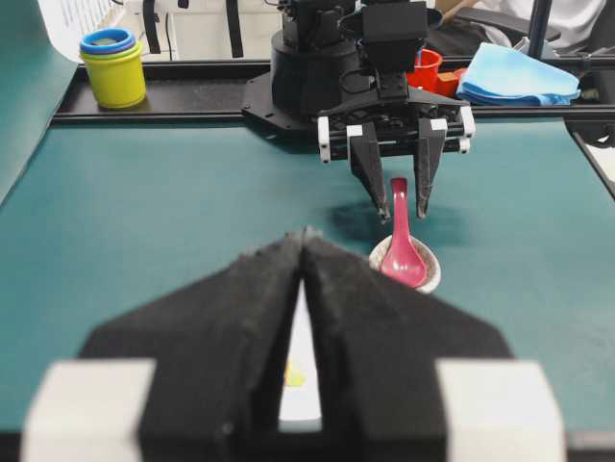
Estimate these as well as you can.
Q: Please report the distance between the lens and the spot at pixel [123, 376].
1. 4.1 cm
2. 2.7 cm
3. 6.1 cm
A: 3
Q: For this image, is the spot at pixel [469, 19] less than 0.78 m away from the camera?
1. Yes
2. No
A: 2
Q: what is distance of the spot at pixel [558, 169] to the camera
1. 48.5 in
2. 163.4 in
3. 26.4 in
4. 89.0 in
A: 3
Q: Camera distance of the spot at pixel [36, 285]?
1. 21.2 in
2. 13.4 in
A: 1
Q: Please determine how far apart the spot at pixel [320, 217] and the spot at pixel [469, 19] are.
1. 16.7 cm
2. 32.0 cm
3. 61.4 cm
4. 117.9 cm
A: 4
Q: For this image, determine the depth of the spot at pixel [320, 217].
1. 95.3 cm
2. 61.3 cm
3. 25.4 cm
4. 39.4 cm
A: 2
